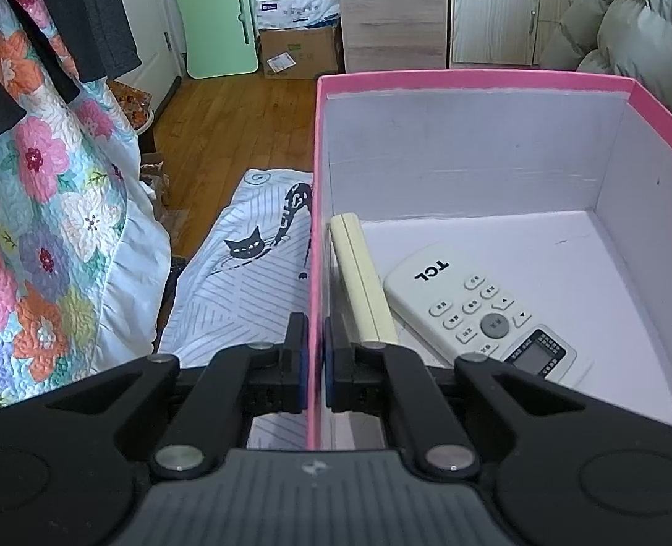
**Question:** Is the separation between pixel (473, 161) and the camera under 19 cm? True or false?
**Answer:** false

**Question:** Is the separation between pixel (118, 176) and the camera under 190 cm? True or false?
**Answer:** true

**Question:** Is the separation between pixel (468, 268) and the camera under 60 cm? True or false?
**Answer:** true

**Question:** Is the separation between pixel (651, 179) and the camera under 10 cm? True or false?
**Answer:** false

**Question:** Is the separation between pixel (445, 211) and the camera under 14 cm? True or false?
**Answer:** false

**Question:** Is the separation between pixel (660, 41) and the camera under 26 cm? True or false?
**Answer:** false

